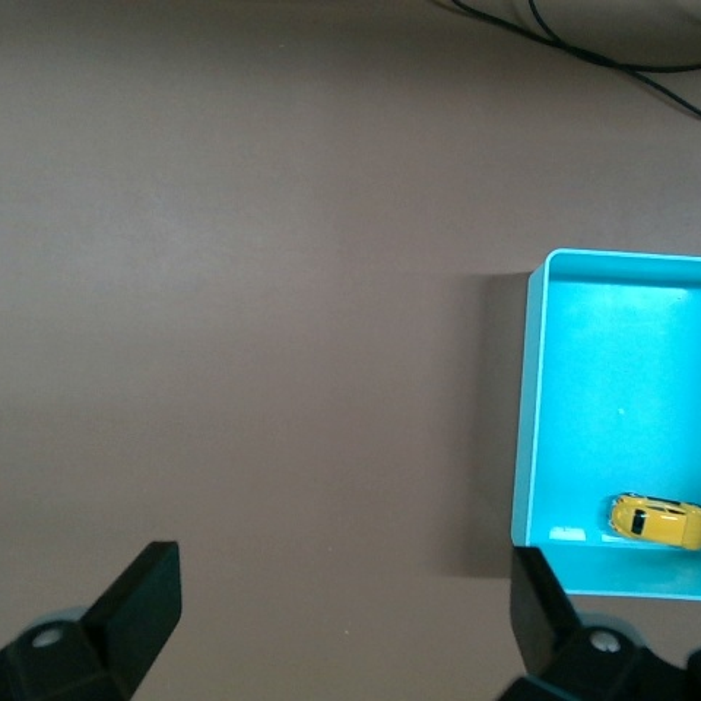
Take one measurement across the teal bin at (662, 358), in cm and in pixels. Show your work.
Actual size ≈ 32.5 cm
Edges: (645, 597), (668, 256)
Size in pixels = √((668 - 645)² + (597 - 256)²) = 342 px
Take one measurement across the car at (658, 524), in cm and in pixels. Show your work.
Actual size ≈ 4.6 cm
Edges: (655, 541), (663, 498)
Size in pixels = √((663 - 655)² + (541 - 498)²) = 44 px
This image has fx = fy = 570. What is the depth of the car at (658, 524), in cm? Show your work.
Depth = focal length × actual size / size in pixels = 570 × 4.6 / 44 = 59.6 cm
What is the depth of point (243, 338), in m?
0.619
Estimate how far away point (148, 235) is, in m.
0.615
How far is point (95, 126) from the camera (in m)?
0.610
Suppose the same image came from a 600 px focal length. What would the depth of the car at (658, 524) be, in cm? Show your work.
Depth = focal length × actual size / size in pixels = 600 × 4.6 / 44 = 62.7 cm
